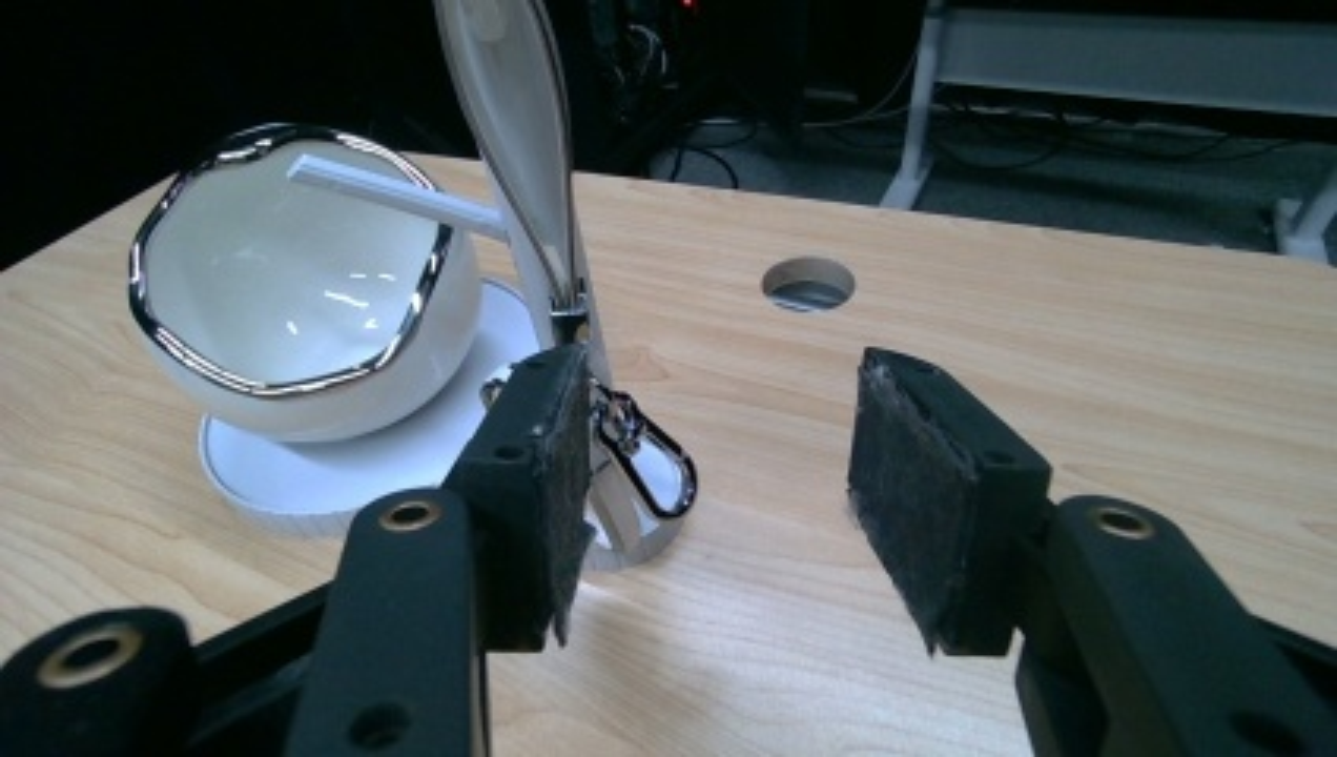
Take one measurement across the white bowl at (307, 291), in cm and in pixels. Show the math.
Real size ≈ 12.7 cm
Edges: (212, 160), (402, 419)
Apparent size = √((402 - 212)² + (419 - 160)²) = 321 px
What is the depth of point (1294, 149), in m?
1.585
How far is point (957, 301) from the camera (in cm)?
34.8
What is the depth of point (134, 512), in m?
0.311
